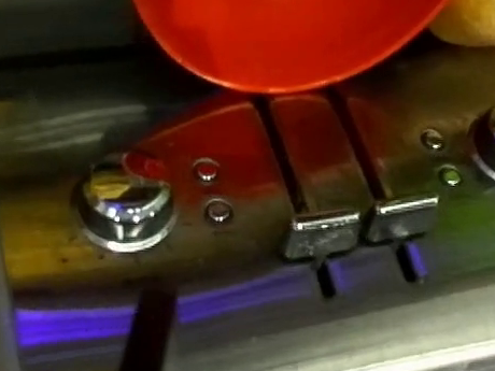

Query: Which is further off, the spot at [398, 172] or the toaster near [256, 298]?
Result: spot at [398, 172]
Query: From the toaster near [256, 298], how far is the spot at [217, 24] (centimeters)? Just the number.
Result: 11.8
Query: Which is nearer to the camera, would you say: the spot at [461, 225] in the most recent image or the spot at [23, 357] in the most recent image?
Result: spot at [23, 357] in the most recent image
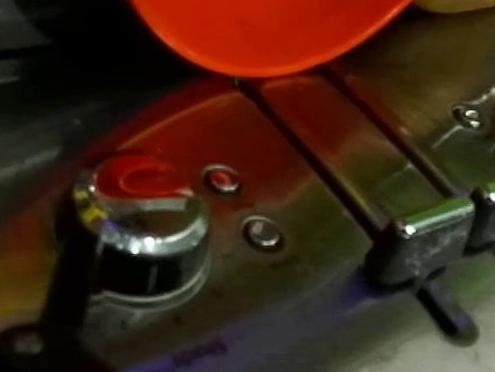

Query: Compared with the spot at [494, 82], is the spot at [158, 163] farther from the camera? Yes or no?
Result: no
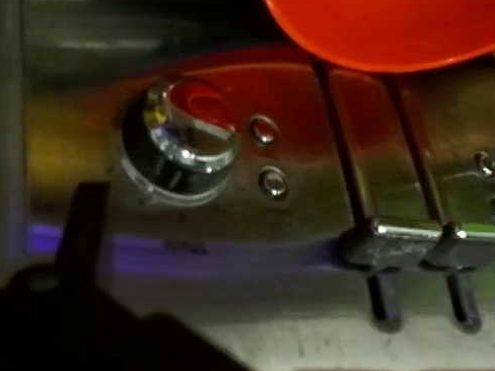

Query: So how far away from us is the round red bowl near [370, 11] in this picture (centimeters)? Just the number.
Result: 28.0
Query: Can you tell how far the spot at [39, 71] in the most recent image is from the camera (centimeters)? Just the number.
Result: 20.7
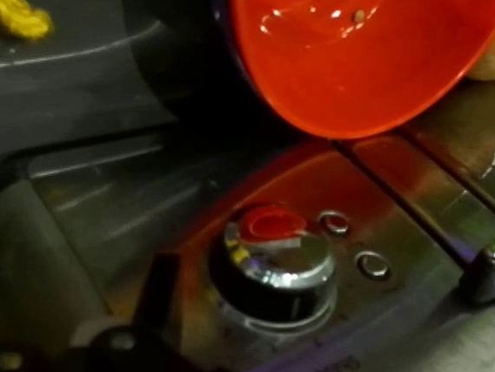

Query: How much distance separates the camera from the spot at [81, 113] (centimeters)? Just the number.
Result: 22.7
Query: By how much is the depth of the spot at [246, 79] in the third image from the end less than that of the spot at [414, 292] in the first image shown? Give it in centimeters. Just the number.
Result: 4.2
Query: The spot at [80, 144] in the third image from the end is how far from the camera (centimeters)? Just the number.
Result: 20.4
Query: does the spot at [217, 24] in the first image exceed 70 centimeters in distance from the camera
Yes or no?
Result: no
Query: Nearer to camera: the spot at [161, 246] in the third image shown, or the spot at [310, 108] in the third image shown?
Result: spot at [161, 246] in the third image shown
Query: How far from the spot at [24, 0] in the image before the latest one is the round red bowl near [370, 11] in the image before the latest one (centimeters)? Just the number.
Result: 13.0
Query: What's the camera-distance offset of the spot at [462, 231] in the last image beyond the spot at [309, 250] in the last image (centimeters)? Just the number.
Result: 4.2
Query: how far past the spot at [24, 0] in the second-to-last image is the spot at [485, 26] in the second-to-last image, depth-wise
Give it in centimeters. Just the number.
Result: 6.7
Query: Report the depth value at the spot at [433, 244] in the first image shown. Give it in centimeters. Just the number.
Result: 30.1
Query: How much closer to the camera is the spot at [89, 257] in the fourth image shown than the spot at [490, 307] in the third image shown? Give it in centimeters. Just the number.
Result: 8.9
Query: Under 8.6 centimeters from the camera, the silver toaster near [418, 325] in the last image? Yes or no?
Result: no
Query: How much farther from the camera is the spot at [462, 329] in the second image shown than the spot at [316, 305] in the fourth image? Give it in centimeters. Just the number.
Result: 3.6
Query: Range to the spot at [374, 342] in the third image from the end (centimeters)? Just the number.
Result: 18.9
